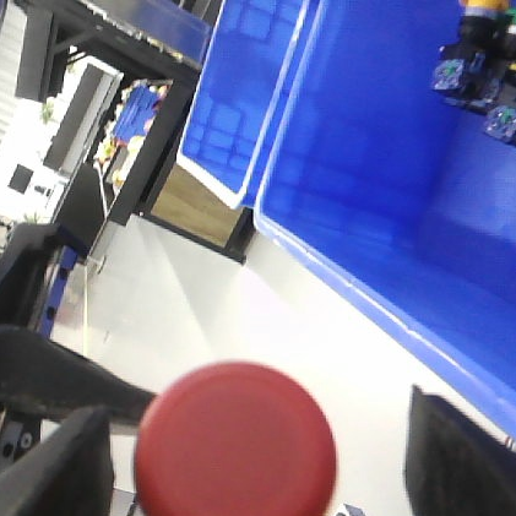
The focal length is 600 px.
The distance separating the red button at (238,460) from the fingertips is 10 mm.
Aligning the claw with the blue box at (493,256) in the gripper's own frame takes 188 mm to the right and 79 mm down.
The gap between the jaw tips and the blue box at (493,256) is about 409 mm.
